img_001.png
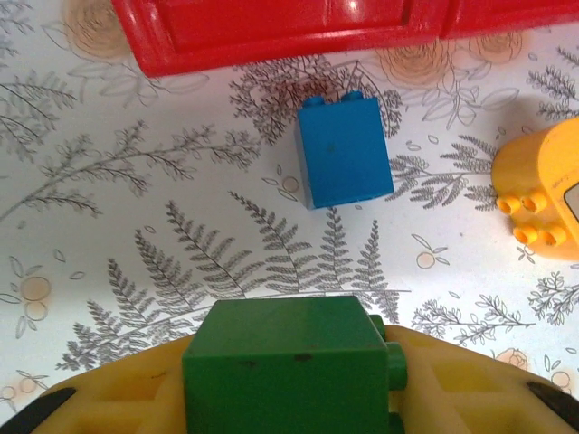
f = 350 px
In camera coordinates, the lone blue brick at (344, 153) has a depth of 13.5 cm.
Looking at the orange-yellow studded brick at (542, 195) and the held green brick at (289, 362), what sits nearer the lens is the held green brick.
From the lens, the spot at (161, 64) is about 13.3 cm away.
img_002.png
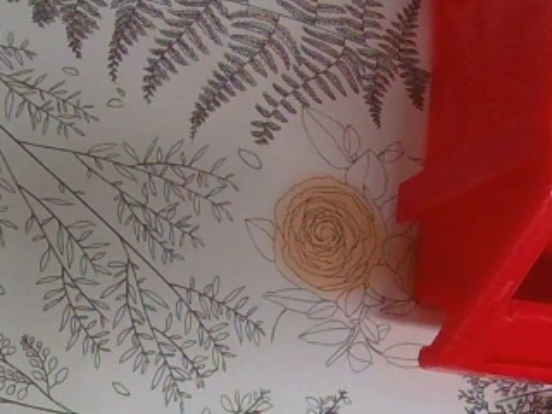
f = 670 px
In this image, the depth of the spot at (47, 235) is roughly 19.6 cm.
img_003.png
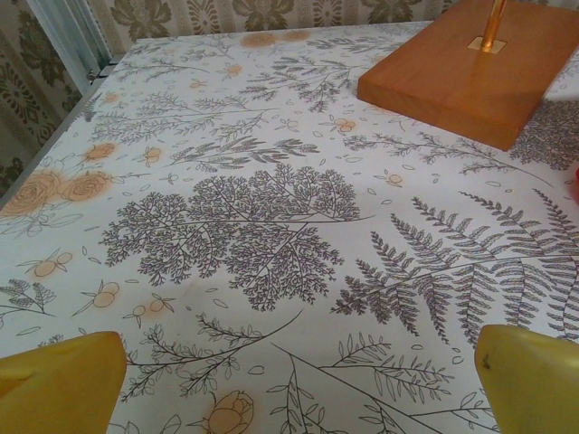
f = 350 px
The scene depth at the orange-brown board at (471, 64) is 28.0 cm.
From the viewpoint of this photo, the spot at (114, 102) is 32.1 cm away.
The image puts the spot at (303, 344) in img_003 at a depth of 16.1 cm.
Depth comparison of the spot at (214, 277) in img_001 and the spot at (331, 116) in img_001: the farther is the spot at (214, 277) in img_001.
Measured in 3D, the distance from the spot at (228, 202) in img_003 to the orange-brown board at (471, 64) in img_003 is 22.3 cm.
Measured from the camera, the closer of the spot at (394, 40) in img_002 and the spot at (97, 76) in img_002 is the spot at (97, 76) in img_002.
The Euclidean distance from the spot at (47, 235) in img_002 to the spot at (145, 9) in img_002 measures 8.3 cm.
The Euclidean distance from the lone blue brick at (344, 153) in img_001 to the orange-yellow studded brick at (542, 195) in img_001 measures 8.3 cm.
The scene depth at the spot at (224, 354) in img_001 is 6.5 cm.
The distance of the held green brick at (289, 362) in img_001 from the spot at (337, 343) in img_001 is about 1.0 cm.
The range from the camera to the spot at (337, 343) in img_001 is 6.6 cm.
